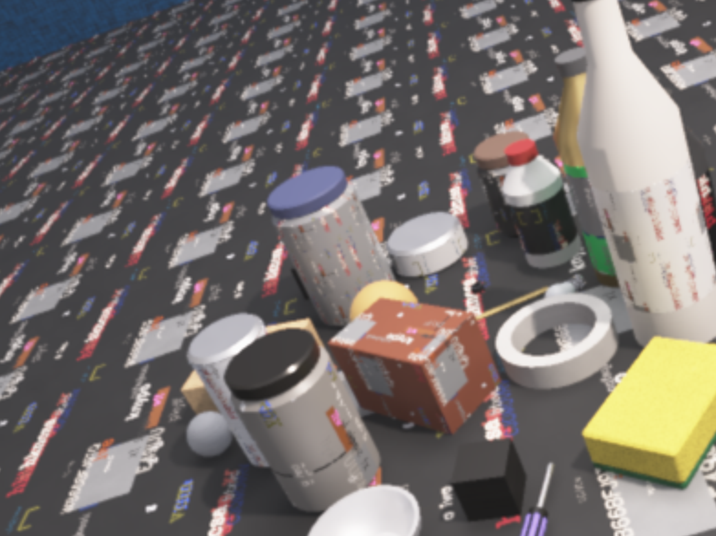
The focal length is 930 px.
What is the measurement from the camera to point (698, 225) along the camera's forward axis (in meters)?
0.680

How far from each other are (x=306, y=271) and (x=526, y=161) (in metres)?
0.243

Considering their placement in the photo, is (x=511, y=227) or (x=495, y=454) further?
(x=511, y=227)

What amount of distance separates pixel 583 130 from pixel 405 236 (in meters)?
0.371

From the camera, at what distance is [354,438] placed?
714 millimetres

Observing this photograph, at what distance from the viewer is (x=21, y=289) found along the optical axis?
4.753 feet

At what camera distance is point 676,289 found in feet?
2.267

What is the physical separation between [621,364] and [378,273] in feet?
0.974

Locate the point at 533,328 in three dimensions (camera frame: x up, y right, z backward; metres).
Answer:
(-0.053, 0.156, -0.814)

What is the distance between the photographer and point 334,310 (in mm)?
952

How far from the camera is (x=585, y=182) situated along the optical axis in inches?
30.83

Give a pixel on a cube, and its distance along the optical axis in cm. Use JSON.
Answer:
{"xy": [489, 480], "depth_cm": 62.7}

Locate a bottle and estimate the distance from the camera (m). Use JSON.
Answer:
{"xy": [641, 176], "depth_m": 0.649}

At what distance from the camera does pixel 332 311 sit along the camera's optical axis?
0.955 meters

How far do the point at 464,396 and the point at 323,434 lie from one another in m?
0.127

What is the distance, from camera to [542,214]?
88.2 cm

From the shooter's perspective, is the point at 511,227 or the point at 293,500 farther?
the point at 511,227

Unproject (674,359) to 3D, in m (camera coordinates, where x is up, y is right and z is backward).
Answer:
(-0.067, 0.231, -0.659)
